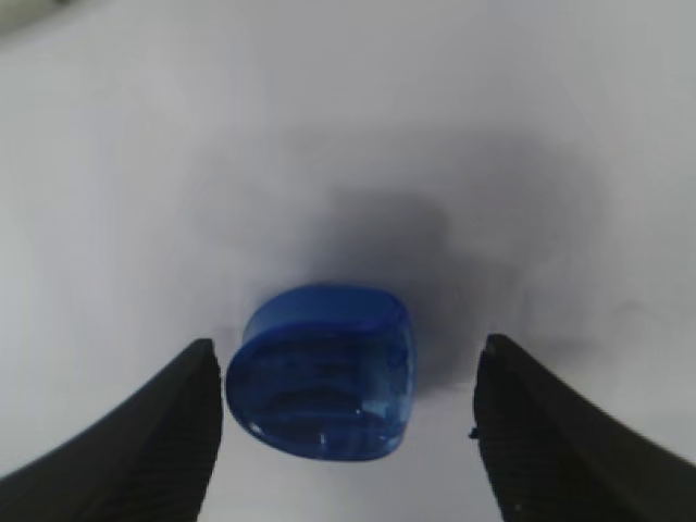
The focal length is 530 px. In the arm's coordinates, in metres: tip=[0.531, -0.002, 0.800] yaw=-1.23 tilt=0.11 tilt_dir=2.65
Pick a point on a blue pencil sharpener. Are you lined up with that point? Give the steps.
Blue pencil sharpener: pixel (320, 385)
Where the gripper would land: (345, 352)
Error right in the picture ≈ -0.005 m
Error up in the picture ≈ -0.003 m
Picture right, in the arm's axes = (cos(yaw), sin(yaw)) = (cos(-1.23), sin(-1.23)) = (0.334, -0.942)
Picture up, in the arm's axes = (-sin(yaw), cos(yaw)) = (0.942, 0.334)
Move = error right × picture right + error up × picture up = -0.005 × (0.334, -0.942) + (-0.003) × (0.942, 0.334) = (-0.004, 0.004) m
Goal = tip + move = (0.531, -0.002) + (-0.004, 0.004) = (0.527, 0.002) m
Length of the move = √((-0.004)² + 0.004²) = 0.006 m
Lined up (within 0.02 m)? 0.006 < 0.02, so yes
